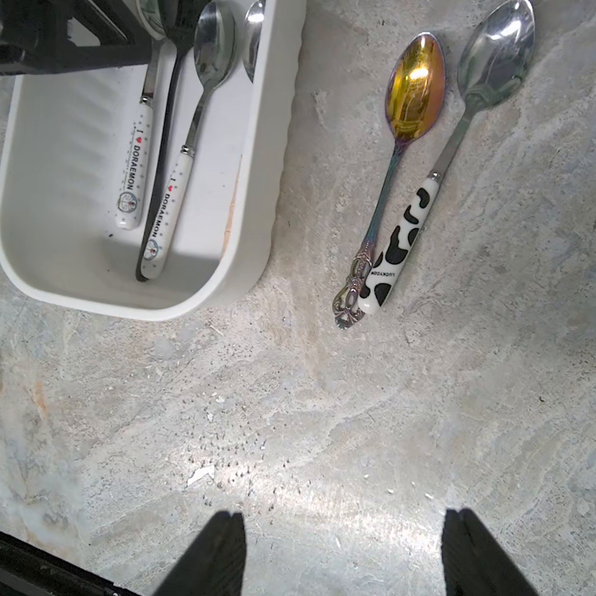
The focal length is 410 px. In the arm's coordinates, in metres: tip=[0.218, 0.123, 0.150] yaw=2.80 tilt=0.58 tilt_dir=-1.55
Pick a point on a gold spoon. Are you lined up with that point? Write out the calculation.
Gold spoon: at (415, 91)
Going straight down, the gripper lands at: (388, 413)
Offset right in the image: about 0.017 m
Offset up in the image: about 0.170 m
Image right, in the arm's axes = (cos(yaw), sin(yaw)) = (cos(2.80), sin(2.80)) = (-0.942, 0.335)
Image up, in the arm's axes = (-sin(yaw), cos(yaw)) = (-0.335, -0.942)
Move = offset right * image right + offset up * image up = 0.017 * (-0.942, 0.335) + 0.170 * (-0.335, -0.942) = (-0.073, -0.154) m
Target = tip + move = (0.218, 0.123) + (-0.073, -0.154) = (0.145, -0.031) m
Length of the move = sqrt((-0.073)^2 + (-0.154)^2) = 0.170 m
Lined up (within 0.02 m)? 0.170 >= 0.02, so no
